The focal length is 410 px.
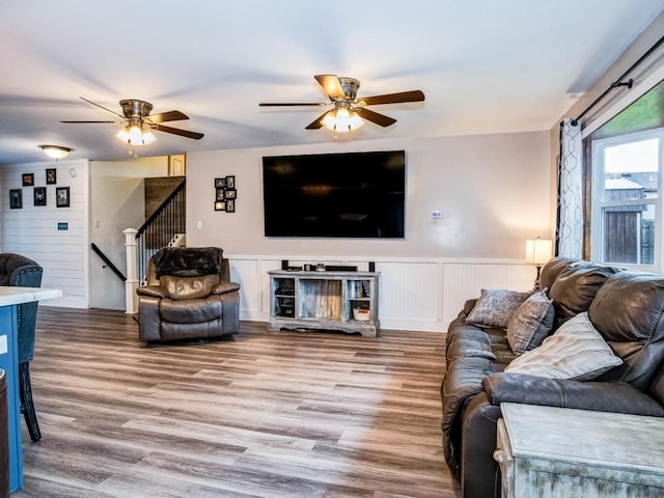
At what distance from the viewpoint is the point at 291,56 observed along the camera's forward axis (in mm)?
2695

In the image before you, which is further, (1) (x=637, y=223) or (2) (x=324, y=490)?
(1) (x=637, y=223)

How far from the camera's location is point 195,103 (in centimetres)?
366

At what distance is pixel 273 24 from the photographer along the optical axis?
2.28 metres

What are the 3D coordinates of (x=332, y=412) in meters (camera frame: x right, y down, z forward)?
(0.00, 1.07, 2.68)

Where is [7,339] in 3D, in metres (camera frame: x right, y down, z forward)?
(-1.51, 0.42, 1.91)

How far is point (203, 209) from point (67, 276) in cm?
286

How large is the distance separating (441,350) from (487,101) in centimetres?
240

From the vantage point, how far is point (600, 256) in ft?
11.2

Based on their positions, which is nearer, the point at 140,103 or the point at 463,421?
the point at 463,421

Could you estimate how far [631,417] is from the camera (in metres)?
1.38

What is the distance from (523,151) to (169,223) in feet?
18.0

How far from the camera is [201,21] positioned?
2.26 meters

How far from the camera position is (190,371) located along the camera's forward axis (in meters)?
3.50

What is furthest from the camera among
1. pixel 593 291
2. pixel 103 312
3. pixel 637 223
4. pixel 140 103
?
pixel 103 312

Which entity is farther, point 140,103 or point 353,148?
point 353,148

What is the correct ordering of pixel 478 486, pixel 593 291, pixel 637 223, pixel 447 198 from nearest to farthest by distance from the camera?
pixel 478 486 < pixel 593 291 < pixel 637 223 < pixel 447 198

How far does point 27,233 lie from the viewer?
702cm

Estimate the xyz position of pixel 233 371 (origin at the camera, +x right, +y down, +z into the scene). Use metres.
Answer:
(-0.83, 1.04, 3.49)

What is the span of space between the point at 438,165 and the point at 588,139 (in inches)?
68.6

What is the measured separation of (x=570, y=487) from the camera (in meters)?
1.16

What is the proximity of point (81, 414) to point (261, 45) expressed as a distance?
8.60 feet

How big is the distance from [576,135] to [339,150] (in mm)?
2677
